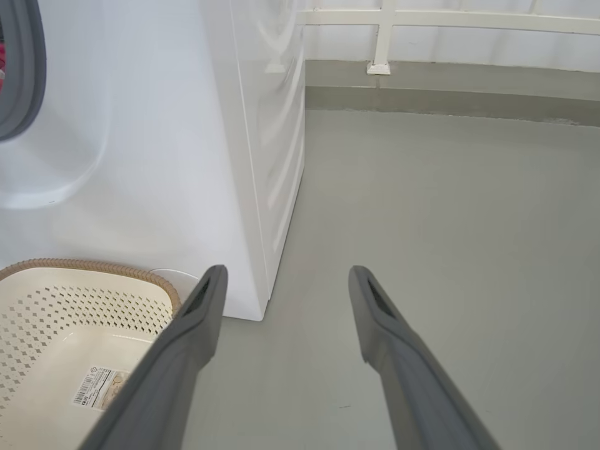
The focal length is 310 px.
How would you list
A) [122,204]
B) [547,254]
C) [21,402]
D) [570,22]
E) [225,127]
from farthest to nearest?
[570,22] > [547,254] > [21,402] > [122,204] > [225,127]

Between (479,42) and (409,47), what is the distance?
211mm

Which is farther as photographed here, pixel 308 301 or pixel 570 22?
pixel 570 22

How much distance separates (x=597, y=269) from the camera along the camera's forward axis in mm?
535

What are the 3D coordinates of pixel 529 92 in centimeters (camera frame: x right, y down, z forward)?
(64.5, -37.4, 89.9)

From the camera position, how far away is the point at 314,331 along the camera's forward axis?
0.46 meters

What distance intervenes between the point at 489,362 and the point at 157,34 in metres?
0.52

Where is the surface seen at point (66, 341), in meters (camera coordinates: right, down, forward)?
(-0.362, 0.182, 0.444)

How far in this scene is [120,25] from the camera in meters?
0.18

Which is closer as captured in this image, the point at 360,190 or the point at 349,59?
the point at 360,190

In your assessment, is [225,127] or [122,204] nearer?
[225,127]

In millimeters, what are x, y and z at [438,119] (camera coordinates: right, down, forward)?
(391, -300, 905)

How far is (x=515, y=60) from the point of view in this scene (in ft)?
3.33

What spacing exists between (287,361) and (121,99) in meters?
0.37

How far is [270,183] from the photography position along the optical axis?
15.27 inches

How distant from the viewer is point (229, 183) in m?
0.26

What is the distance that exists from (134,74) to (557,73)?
1.25 meters

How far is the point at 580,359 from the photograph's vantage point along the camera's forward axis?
0.43 metres

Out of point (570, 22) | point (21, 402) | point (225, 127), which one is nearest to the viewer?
point (225, 127)

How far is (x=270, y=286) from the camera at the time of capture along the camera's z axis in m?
0.47

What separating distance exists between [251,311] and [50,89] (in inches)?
13.21

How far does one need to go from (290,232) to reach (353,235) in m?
0.12

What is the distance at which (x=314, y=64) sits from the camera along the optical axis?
1023 millimetres
